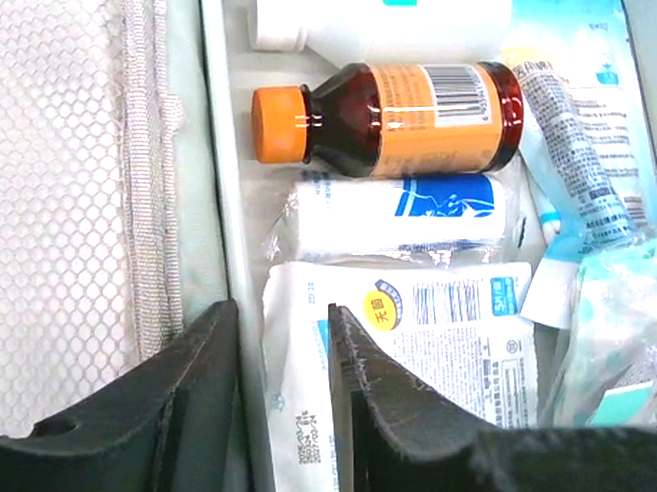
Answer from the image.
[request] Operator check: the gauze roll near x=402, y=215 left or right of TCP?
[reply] right
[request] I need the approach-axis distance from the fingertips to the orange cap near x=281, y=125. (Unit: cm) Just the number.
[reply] 7.8
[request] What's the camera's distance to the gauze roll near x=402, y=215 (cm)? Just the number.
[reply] 20.9
